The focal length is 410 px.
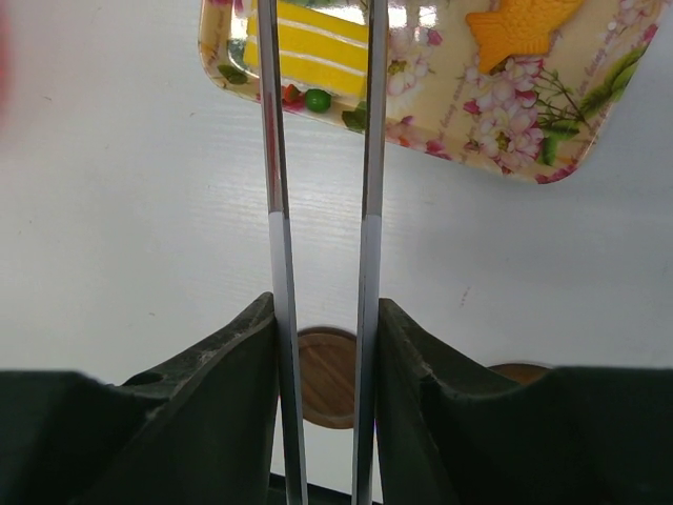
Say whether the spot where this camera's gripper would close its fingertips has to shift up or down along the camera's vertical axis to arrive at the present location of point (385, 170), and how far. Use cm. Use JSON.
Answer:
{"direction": "up", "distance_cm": 6.5}

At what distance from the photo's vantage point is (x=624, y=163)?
213 millimetres

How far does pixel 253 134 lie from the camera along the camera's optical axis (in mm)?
252

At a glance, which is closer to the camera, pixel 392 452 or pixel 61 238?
pixel 392 452

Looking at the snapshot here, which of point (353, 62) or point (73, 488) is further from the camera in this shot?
point (353, 62)

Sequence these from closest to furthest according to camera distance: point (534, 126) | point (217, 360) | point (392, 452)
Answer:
point (217, 360)
point (392, 452)
point (534, 126)

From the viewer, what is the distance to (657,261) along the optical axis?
0.746ft

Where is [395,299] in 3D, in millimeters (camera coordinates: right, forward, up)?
(41, 274, -33)

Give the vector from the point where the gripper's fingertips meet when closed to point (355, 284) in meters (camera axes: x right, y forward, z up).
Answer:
(0.017, 0.127, -0.005)

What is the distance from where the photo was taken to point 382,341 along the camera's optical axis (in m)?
0.116

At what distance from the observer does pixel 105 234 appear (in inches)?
12.13

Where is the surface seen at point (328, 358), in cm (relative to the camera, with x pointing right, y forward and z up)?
(-0.4, 29.8, -7.9)

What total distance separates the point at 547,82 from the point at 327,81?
11.0 centimetres

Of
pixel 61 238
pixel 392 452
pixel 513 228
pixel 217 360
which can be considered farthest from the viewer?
pixel 61 238

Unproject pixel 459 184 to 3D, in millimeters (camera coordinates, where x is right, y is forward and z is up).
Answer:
(72, 236, 37)

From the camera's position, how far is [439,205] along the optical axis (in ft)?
0.799

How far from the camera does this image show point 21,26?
0.260 meters

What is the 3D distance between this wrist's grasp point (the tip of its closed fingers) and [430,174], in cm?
12.3

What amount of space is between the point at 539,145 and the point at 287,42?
5.53 inches

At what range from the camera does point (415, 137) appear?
0.729 ft

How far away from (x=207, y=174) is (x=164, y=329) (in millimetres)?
141

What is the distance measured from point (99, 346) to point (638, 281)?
40.5cm

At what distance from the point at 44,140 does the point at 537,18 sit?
1.035ft

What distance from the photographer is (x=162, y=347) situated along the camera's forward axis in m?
0.340

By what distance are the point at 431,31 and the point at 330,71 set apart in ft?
0.186

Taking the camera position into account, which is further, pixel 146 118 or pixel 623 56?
pixel 146 118

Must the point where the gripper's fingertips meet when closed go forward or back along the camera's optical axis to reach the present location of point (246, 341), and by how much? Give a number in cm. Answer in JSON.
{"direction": "back", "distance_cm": 5.5}
